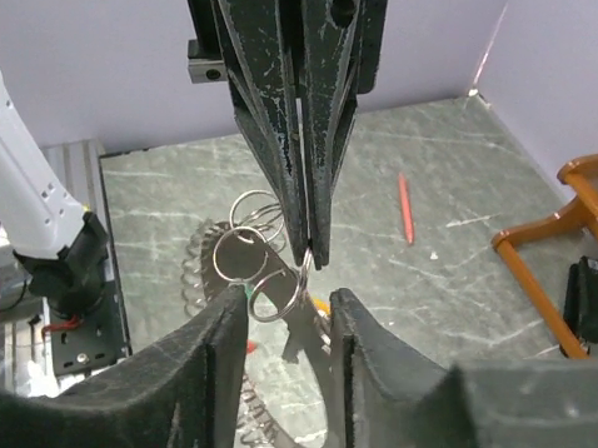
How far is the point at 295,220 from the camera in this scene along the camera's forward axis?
0.17 m

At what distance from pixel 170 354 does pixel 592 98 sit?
0.84 m

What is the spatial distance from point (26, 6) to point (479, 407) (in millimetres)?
754

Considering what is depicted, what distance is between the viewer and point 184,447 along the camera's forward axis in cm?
7.5

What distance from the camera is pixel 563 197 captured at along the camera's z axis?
2.688 feet

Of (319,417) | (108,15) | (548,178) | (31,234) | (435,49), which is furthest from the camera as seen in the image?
(435,49)

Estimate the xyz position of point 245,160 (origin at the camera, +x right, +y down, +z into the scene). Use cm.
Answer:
(-8.7, -10.3, 81.3)

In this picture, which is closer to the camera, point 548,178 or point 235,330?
point 235,330

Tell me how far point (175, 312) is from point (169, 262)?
79 millimetres

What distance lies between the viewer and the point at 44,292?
52.9cm

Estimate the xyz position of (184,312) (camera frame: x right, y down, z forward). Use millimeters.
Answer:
(-147, 113, 631)

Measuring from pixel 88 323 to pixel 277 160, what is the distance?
1.721 ft

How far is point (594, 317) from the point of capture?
0.61 m

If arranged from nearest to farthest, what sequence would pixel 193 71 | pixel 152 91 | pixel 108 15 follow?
pixel 193 71
pixel 108 15
pixel 152 91

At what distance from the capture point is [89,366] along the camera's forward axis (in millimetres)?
571

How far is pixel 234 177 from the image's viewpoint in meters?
0.79

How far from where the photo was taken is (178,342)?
0.327ft

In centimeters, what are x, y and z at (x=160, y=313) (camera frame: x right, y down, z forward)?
(-17.7, 11.5, 63.1)

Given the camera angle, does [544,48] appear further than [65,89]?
Yes

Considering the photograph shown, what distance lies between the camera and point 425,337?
2.086 ft

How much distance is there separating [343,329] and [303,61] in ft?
0.29

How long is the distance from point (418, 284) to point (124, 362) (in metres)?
0.63

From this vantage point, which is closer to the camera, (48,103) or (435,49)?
(48,103)
